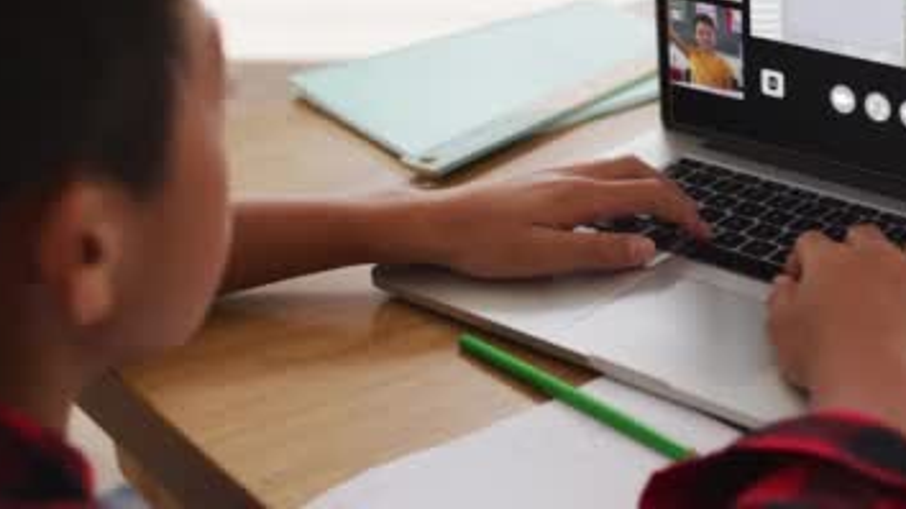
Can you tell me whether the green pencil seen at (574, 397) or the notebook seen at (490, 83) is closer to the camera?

The green pencil.

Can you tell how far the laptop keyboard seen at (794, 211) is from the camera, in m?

1.46m.

